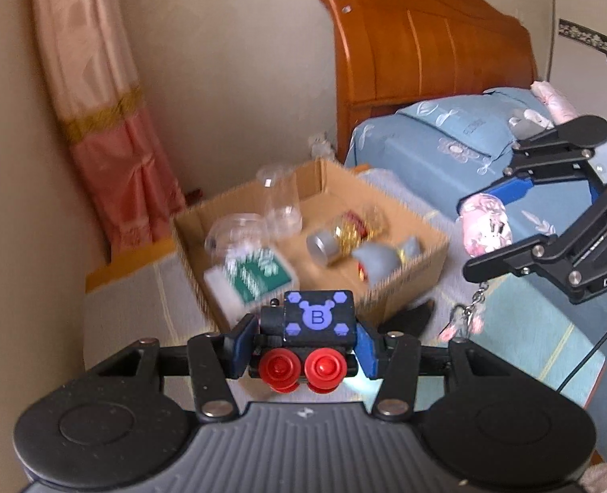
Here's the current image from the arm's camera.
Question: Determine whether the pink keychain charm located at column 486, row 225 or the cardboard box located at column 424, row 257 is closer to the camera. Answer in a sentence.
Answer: That would be the pink keychain charm.

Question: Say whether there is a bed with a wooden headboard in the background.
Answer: Yes, there is.

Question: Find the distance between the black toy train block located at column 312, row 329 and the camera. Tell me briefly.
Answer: Roughly 5.1 inches.

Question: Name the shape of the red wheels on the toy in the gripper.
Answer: Round

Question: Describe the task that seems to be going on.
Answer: Robot grippers seem to be picking up small items and sorting them into or out of an open cardboard box.

